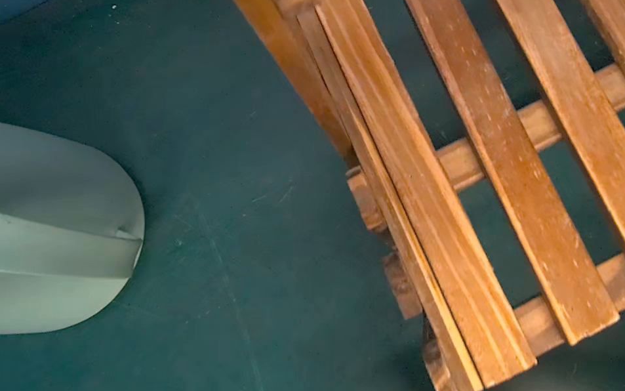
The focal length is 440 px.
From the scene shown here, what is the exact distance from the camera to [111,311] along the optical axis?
374mm

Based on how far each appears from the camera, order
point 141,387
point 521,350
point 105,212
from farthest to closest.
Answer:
point 141,387, point 105,212, point 521,350

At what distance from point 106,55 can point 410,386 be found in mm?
345

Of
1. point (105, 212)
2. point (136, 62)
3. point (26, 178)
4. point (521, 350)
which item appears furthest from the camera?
point (136, 62)

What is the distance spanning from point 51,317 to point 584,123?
13.80 inches

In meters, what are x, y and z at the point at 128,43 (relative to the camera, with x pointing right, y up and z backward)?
(-0.148, 0.121, -0.401)

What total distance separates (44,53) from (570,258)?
433mm

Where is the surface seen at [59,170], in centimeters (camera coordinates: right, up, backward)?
(-15.0, 1.7, -31.3)

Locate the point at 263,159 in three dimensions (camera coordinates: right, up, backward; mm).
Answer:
(-35, 27, -362)

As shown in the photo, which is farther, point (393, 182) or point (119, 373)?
point (119, 373)

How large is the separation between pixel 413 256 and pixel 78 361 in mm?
306

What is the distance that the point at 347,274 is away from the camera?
33.7 centimetres

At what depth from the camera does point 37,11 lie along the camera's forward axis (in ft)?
1.391

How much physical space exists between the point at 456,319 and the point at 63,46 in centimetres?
39.7

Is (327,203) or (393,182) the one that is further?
(327,203)

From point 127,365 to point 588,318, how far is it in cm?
32.2

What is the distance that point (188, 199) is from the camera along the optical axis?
1.221 ft

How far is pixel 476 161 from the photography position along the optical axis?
0.161 meters

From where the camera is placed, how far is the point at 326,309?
33.8cm

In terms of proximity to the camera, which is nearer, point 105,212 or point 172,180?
point 105,212

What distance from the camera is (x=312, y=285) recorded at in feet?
1.123

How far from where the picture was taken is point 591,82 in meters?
0.145

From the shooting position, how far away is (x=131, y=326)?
36.9 cm
